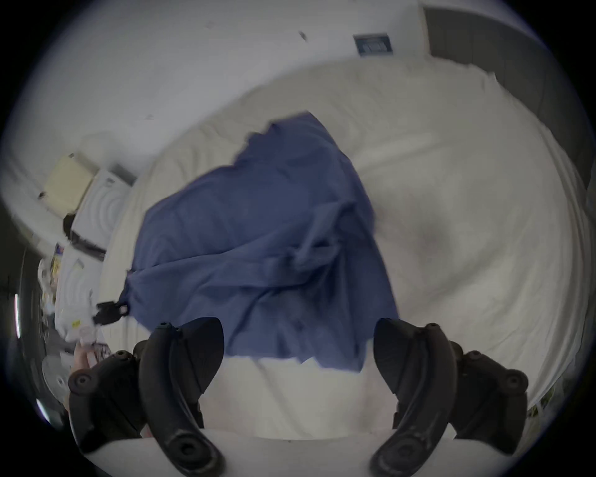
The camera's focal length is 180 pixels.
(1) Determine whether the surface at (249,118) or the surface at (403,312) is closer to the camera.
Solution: surface at (403,312)
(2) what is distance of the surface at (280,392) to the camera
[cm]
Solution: 14.1
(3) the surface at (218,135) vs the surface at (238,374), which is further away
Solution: surface at (218,135)
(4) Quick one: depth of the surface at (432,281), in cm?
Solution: 12.9
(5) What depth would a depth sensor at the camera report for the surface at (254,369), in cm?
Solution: 16.0
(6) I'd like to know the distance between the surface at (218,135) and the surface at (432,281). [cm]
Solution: 52.0
